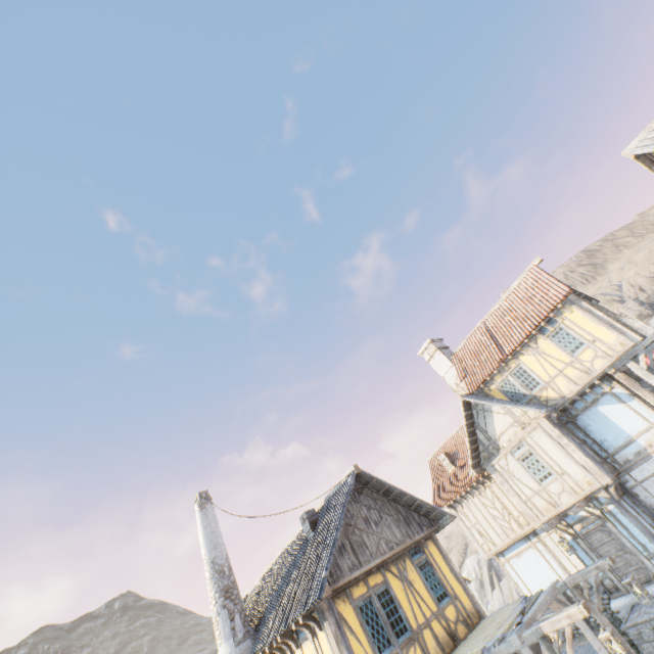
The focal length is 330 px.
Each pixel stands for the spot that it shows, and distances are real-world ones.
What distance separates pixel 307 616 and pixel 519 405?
11853 mm

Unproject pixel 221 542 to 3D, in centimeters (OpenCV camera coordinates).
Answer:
(-448, 910, 1384)

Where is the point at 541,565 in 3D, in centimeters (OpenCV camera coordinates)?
(1051, 1171, 1605)

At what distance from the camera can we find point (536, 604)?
9008 millimetres

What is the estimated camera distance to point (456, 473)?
19531 mm

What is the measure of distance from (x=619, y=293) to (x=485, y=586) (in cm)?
6844

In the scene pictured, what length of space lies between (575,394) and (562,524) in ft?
17.8

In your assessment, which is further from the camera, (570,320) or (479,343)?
(479,343)

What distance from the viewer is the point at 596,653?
41.2 ft

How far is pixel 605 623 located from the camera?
8852 mm

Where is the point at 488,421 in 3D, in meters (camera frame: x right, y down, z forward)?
(8.20, 4.79, 16.56)

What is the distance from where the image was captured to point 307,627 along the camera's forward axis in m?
9.52

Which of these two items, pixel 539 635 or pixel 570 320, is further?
pixel 570 320

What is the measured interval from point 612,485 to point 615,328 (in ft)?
20.3

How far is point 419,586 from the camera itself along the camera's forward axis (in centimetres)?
1114

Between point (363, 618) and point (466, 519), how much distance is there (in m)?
11.5

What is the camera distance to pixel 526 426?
1512cm

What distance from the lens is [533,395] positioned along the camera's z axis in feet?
50.0

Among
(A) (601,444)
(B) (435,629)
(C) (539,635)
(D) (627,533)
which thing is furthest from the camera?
(A) (601,444)

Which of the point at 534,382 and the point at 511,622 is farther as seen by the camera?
the point at 534,382

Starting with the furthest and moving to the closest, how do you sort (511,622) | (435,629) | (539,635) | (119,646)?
(119,646) > (435,629) > (511,622) > (539,635)

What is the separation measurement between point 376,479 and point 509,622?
537 cm

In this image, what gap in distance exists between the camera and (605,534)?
1282 cm
